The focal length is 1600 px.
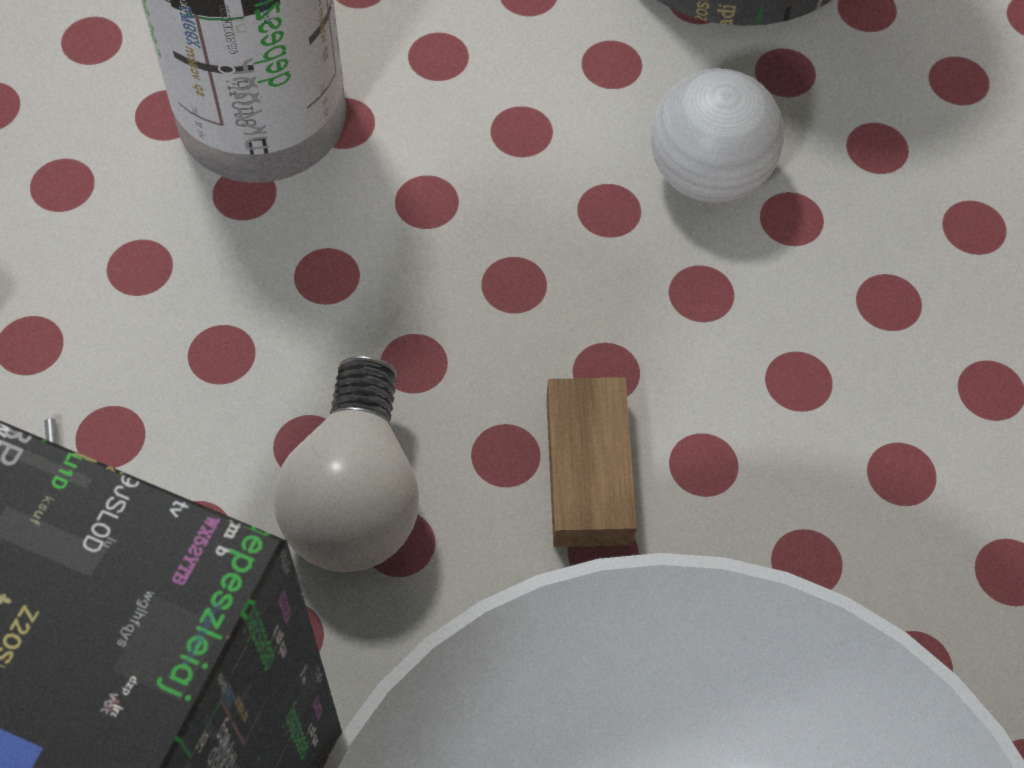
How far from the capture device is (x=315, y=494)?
0.407 m

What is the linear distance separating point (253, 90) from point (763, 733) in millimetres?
225

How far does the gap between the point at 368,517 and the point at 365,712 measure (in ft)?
0.203

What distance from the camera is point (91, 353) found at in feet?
1.527

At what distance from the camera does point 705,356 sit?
0.469 meters

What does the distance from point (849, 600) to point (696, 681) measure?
48 millimetres

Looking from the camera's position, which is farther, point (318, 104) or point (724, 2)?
point (724, 2)

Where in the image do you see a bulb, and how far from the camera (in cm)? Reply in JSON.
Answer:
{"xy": [350, 477], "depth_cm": 40.8}

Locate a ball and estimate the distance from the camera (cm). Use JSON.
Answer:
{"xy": [717, 135], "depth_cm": 46.1}

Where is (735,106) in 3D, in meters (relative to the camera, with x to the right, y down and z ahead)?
(0.065, -0.080, 0.462)

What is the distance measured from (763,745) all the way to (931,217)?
18.1 centimetres

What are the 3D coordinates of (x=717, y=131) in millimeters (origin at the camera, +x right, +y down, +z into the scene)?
(59, -73, 461)

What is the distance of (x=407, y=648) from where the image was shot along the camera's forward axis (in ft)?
1.401

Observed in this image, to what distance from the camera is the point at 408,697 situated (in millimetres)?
370

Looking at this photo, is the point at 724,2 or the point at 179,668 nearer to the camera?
the point at 179,668

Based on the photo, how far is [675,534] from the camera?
44.3 centimetres

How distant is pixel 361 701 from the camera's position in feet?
1.378

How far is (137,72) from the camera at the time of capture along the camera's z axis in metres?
0.512

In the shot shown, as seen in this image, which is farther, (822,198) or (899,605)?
(822,198)
